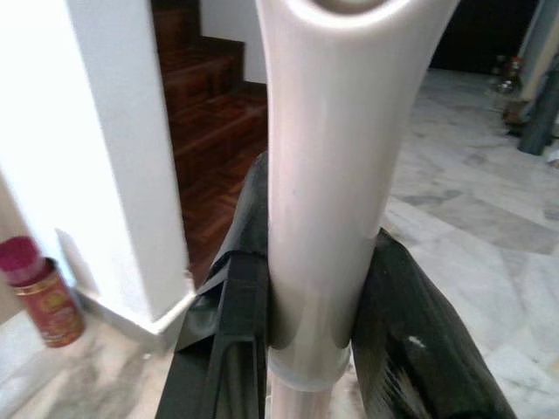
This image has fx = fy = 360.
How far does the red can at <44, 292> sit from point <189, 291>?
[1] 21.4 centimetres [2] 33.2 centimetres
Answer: 2
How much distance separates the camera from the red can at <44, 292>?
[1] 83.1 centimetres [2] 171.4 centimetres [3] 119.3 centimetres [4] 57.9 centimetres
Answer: 1
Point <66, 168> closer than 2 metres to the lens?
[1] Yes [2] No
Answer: 1
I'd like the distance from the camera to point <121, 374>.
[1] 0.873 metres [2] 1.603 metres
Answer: 1
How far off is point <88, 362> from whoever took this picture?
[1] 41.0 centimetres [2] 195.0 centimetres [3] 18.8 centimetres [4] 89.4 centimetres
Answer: 4
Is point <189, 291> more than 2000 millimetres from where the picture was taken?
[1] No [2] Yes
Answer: 1
